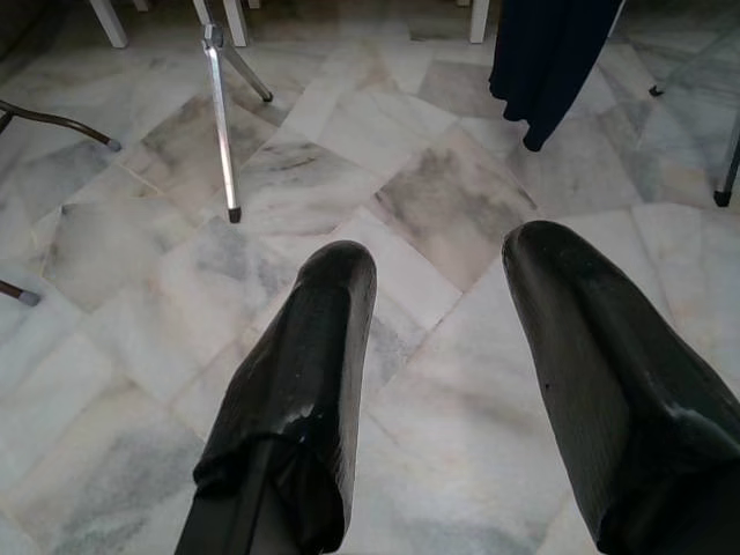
[request] Depth estimate for the spot at (x=685, y=354), please.
[reply] Somewhere near 6.2 cm.
[request] What's the z-distance of the spot at (x=61, y=411) from the camera?
[reply] 78.8 cm from the camera.
[request] Estimate depth: the spot at (x=441, y=493).
[reply] 68.5 cm or so.
[request] distance camera the spot at (x=433, y=281)
[reply] I'd say 89.8 cm.
[request] What's the range from the camera to the spot at (x=461, y=168)?
[reply] It's 107.1 cm away.
